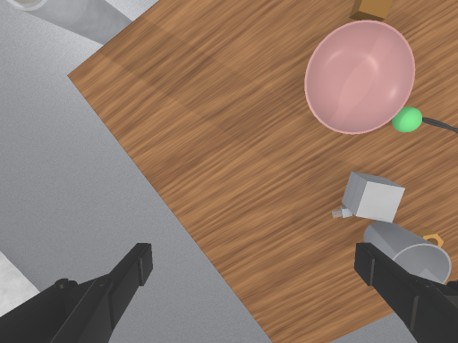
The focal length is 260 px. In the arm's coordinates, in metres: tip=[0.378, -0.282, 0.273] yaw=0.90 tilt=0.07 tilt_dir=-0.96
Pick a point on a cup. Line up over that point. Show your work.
Cup: pixel (413, 257)
Where the gripper would land: (242, 148)
Gap right in the picture ≈ 0.289 m
Gap up in the picture ≈ -0.179 m
Picture right, in the arm's axes = (cos(yaw), sin(yaw)) = (cos(0.90), sin(0.90)) = (0.622, 0.783)
Picture up, in the arm's axes = (-sin(yaw), cos(yaw)) = (-0.783, 0.622)
Move = gap right × picture right + gap up × picture up = 0.289 × (0.622, 0.783) + (-0.179) × (-0.783, 0.622) = (0.320, 0.115) m
Goal = tip + move = (0.378, -0.282) + (0.320, 0.115) = (0.698, -0.167) m
Length of the move = √(0.320² + 0.115²) = 0.340 m
Lined up before moving (within 0.02 m)? 0.340 ≥ 0.02, so no
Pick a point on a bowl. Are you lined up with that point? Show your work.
Bowl: pixel (360, 77)
Where the gripper would land: (242, 148)
Gap right in the picture ≈ 0.185 m
Gap up in the picture ≈ 0.115 m
Picture right, in the arm's axes = (cos(yaw), sin(yaw)) = (cos(0.90), sin(0.90)) = (0.622, 0.783)
Picture up, in the arm's axes = (-sin(yaw), cos(yaw)) = (-0.783, 0.622)
Move = gap right × picture right + gap up × picture up = 0.185 × (0.622, 0.783) + 0.115 × (-0.783, 0.622) = (0.025, 0.216) m
Goal = tip + move = (0.378, -0.282) + (0.025, 0.216) = (0.403, -0.066) m
Length of the move = √(0.025² + 0.216²) = 0.217 m
Lined up (within 0.02 m)? 0.217 ≥ 0.02, so no
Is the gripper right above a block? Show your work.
Block: pixel (372, 196)
Where the gripper would land: (242, 148)
Gap right in the picture ≈ 0.200 m
Gap up in the picture ≈ -0.066 m
Picture right, in the arm's axes = (cos(yaw), sin(yaw)) = (cos(0.90), sin(0.90)) = (0.622, 0.783)
Picture up, in the arm's axes = (-sin(yaw), cos(yaw)) = (-0.783, 0.622)
Move = gap right × picture right + gap up × picture up = 0.200 × (0.622, 0.783) + (-0.066) × (-0.783, 0.622) = (0.176, 0.116) m
Goal = tip + move = (0.378, -0.282) + (0.176, 0.116) = (0.554, -0.166) m
Length of the move = √(0.176² + 0.116²) = 0.211 m
Lined up (within 0.02 m)? 0.211 ≥ 0.02, so no
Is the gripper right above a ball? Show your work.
Ball: pixel (407, 120)
Where the gripper would land: (242, 148)
Gap right in the picture ≈ 0.248 m
Gap up in the picture ≈ 0.050 m
Picture right, in the arm's axes = (cos(yaw), sin(yaw)) = (cos(0.90), sin(0.90)) = (0.622, 0.783)
Picture up, in the arm's axes = (-sin(yaw), cos(yaw)) = (-0.783, 0.622)
Move = gap right × picture right + gap up × picture up = 0.248 × (0.622, 0.783) + 0.050 × (-0.783, 0.622) = (0.115, 0.225) m
Goal = tip + move = (0.378, -0.282) + (0.115, 0.225) = (0.493, -0.057) m
Length of the move = √(0.115² + 0.225²) = 0.253 m
Lined up (within 0.02 m)? 0.253 ≥ 0.02, so no
